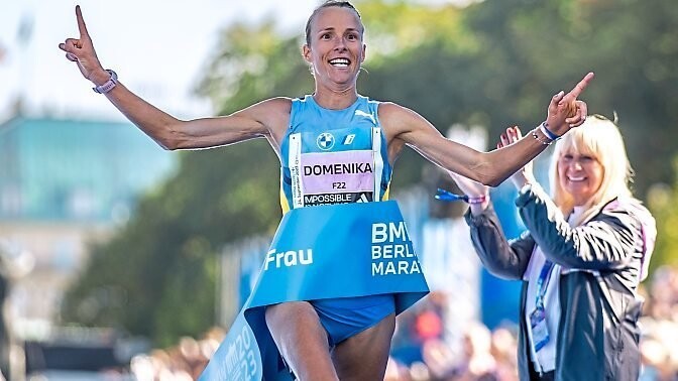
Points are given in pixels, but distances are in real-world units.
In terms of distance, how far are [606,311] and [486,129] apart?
30.7 metres

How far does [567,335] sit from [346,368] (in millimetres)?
1356

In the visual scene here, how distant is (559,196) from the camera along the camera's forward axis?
1260 centimetres

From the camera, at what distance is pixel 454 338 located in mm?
26410

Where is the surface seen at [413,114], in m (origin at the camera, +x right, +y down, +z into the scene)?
(0.27, -0.28, 10.92)

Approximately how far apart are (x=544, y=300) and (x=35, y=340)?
156 ft

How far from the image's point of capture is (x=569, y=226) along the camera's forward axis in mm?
11783

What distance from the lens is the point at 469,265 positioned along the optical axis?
2709 cm

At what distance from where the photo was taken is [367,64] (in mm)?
49392

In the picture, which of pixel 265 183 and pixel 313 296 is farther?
pixel 265 183

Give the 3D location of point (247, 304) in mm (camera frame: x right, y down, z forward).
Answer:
(-335, 421, 10920)

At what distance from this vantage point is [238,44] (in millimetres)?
68283

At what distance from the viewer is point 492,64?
42.3 meters

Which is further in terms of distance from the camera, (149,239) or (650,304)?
(149,239)

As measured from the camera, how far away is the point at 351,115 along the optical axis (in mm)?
10893

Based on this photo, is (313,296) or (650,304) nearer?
(313,296)

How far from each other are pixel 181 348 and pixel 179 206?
42.7 metres

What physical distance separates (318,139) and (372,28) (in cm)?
5841

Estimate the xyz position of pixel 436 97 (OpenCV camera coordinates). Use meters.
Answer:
(1.43, -1.37, 43.76)

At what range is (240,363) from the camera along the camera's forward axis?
11292 mm

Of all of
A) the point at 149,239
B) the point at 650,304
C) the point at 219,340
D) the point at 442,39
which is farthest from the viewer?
the point at 149,239

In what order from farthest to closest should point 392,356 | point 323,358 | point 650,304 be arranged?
1. point 392,356
2. point 650,304
3. point 323,358

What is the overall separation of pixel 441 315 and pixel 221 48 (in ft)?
141
